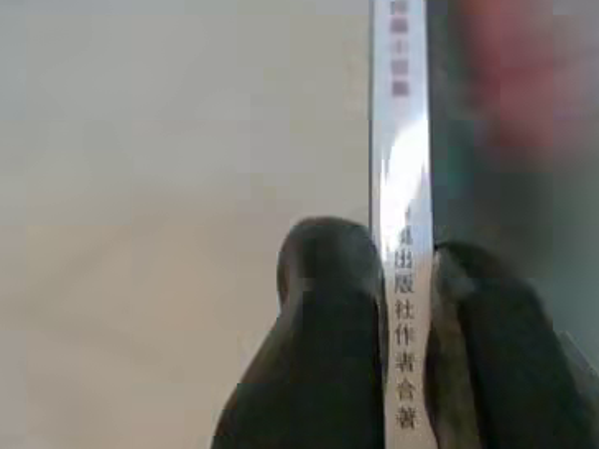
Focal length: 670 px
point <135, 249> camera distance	32 centimeters.
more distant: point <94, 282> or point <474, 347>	Point <94, 282>.
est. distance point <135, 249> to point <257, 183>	7 centimeters.
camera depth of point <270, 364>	7 centimeters.
